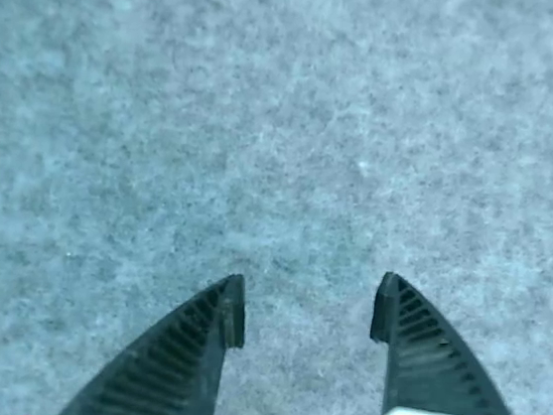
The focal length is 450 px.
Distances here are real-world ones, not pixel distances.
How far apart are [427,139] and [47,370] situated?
0.128m

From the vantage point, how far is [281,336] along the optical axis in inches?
5.14

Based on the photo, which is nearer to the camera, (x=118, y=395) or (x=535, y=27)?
(x=118, y=395)

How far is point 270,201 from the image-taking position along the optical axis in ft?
0.421

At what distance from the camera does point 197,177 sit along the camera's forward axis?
0.420ft

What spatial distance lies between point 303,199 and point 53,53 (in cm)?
8.1

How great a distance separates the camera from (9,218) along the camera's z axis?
0.128 meters

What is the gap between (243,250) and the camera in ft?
0.424

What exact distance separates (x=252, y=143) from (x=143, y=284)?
0.051 m

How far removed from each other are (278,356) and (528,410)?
77mm

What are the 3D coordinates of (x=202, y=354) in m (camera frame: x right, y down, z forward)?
(-0.015, 0.030, 0.093)

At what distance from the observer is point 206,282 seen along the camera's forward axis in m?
0.129

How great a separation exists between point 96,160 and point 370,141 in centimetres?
7.8

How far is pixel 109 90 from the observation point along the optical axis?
12.7 centimetres

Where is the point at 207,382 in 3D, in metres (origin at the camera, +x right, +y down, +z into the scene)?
(-0.014, 0.035, 0.090)

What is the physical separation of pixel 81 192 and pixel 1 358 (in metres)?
0.053

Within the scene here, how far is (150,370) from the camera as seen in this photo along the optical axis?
3.43 inches

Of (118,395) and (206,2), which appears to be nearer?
(118,395)

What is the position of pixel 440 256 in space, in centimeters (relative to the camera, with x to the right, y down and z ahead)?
(4.8, 1.4, 13.1)

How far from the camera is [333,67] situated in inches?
5.01
